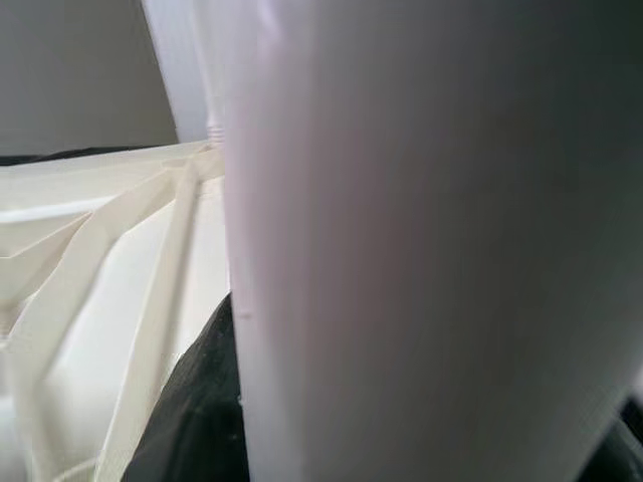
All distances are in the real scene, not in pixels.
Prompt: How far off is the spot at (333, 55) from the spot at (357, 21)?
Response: 1.0 cm

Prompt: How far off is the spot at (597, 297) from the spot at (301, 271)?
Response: 5.7 cm

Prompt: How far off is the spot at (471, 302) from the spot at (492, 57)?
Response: 3.6 cm

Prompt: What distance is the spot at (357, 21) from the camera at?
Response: 7.5 cm

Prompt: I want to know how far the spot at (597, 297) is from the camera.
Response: 7.6 cm

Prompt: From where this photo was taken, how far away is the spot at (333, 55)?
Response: 8.3 cm

